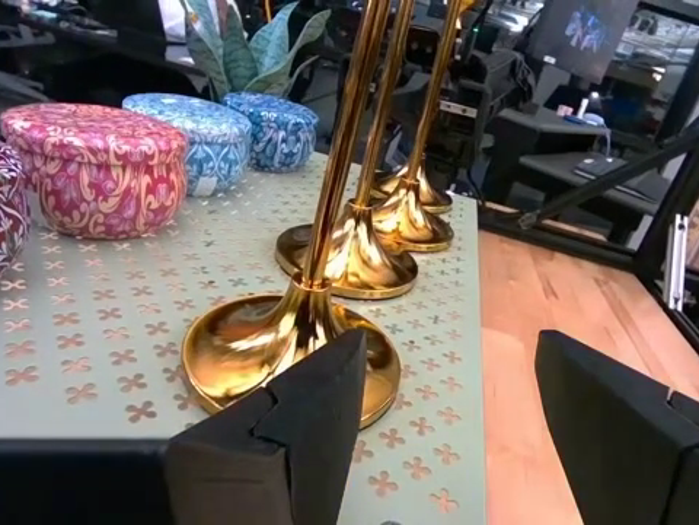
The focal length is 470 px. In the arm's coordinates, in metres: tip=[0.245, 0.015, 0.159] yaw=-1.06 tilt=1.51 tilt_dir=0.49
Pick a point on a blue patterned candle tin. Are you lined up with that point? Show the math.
Blue patterned candle tin: at (213, 124)
Going straight down, the gripper lands at: (399, 480)
Offset right in the image ≈ -0.115 m
Offset up in the image ≈ 0.161 m
Image right, in the arm's axes = (cos(yaw), sin(yaw)) = (cos(-1.06), sin(-1.06)) = (0.489, -0.872)
Image up, in the arm's axes = (-sin(yaw), cos(yaw)) = (0.872, 0.489)
Move = offset right × image right + offset up × image up = -0.115 × (0.489, -0.872) + 0.161 × (0.872, 0.489) = (0.084, 0.179) m
Target = tip + move = (0.245, 0.015) + (0.084, 0.179) = (0.329, 0.194) m
Distance to move = √(0.084² + 0.179²) = 0.198 m
Lined up (within 0.02 m)? 0.198 ≥ 0.02, so no
